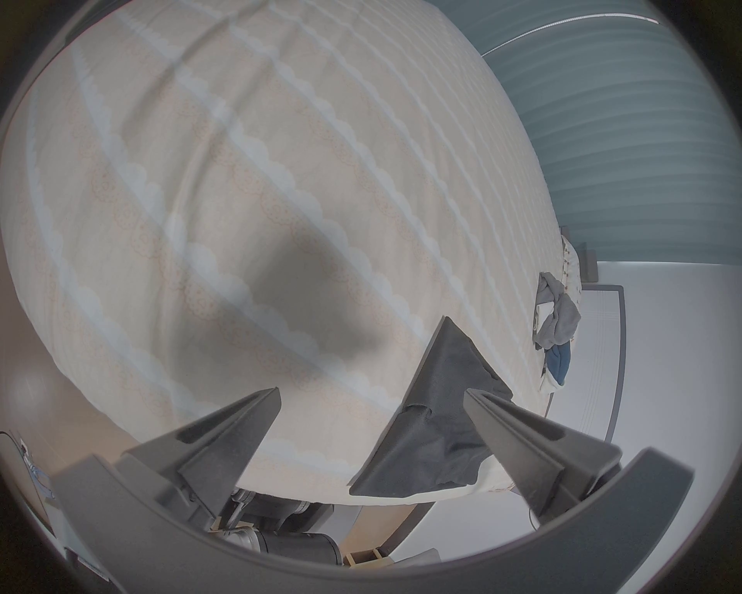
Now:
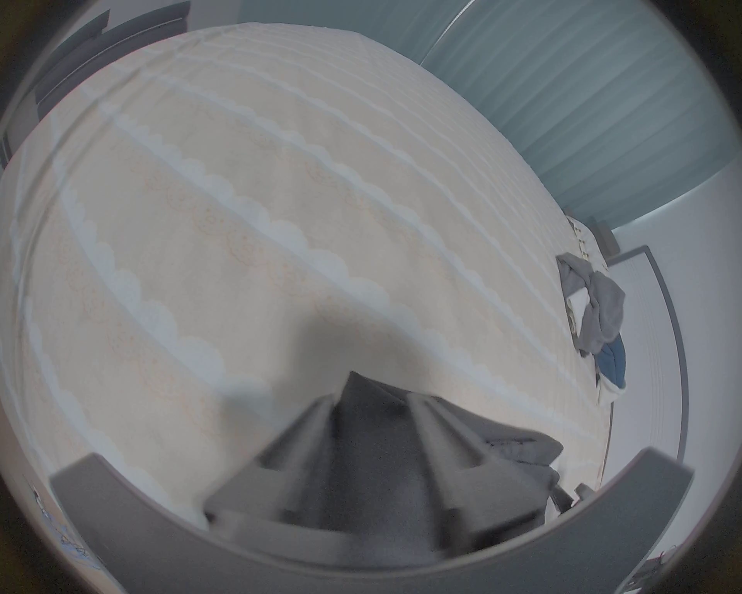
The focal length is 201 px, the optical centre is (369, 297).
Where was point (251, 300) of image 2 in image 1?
[421, 280]
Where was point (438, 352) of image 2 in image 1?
[472, 317]
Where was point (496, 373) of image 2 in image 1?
[490, 336]
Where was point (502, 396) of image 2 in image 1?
[489, 350]
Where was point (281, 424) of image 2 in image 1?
[423, 339]
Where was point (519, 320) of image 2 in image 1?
[506, 311]
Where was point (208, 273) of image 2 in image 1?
[406, 263]
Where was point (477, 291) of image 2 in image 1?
[492, 290]
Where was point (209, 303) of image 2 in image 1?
[406, 279]
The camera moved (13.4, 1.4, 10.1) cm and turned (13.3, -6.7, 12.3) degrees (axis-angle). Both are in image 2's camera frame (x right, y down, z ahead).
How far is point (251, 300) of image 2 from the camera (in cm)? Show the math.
Match in image 1: (421, 280)
Lens distortion: too large to triangulate
Depth: about 9.0 cm
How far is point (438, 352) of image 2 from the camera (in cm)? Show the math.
Match in image 1: (472, 317)
Lens distortion: too large to triangulate
Depth: about 13.0 cm
